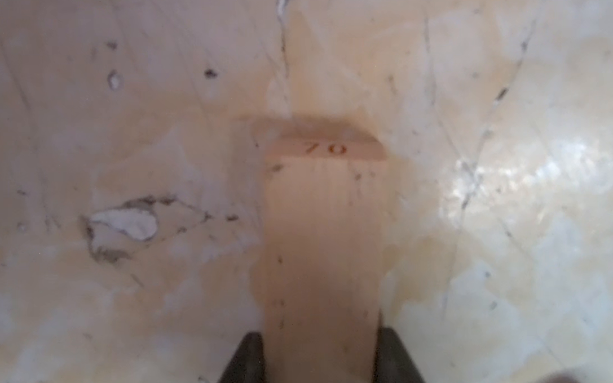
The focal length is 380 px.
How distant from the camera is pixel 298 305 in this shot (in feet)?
0.273

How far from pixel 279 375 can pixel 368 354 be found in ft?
0.065

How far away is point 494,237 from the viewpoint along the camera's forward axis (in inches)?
3.57

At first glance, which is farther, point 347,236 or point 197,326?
point 197,326

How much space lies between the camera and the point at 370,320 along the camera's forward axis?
83 millimetres

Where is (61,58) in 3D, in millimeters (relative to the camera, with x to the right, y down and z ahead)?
(-56, -29, 85)

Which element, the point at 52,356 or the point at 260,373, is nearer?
the point at 260,373

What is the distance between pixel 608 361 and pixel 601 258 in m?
0.027

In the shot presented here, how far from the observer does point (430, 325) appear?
0.100 m

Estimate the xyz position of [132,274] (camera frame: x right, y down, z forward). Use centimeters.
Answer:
(-4.5, 1.9, 10.3)

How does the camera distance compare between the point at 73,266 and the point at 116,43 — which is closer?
the point at 116,43

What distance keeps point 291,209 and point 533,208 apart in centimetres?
5.6

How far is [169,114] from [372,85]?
0.047 metres

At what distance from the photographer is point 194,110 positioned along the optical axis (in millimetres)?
86

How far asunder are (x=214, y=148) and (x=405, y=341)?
66 millimetres

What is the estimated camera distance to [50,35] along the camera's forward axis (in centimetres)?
8.3

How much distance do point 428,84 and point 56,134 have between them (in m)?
0.087

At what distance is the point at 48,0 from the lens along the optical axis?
80 millimetres

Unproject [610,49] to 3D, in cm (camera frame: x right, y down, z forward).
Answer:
(6.3, -2.8, 7.4)

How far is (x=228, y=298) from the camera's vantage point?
103 mm

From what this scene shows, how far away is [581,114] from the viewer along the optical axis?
0.079 m
